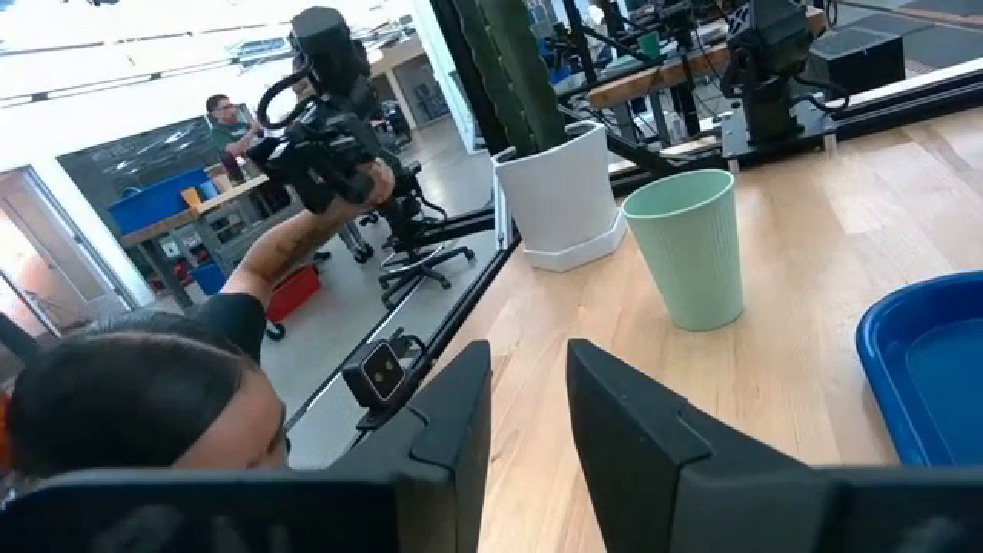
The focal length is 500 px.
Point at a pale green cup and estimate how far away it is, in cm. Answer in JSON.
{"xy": [681, 214], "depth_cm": 33.3}
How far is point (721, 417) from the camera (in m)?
0.304
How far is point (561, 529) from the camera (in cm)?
27.9
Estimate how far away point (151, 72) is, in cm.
448.8
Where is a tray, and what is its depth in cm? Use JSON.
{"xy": [919, 331], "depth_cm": 29.6}
